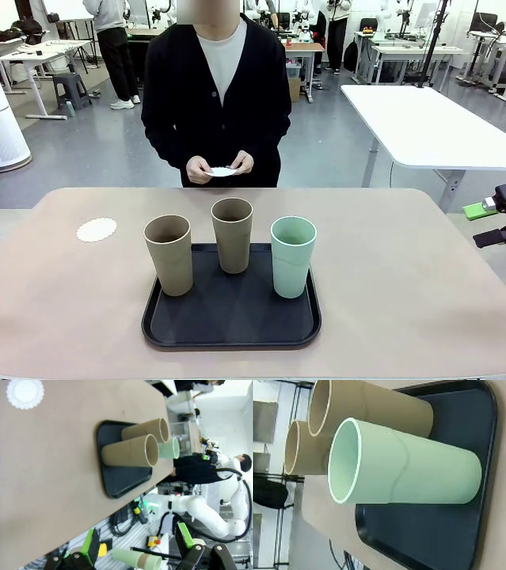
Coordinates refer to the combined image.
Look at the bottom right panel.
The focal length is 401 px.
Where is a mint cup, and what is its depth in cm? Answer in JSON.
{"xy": [406, 476], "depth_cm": 39.8}
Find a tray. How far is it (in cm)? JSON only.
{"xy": [449, 537], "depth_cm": 51.1}
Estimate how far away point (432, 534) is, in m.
0.543
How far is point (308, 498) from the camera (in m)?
1.020
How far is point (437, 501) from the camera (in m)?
0.456
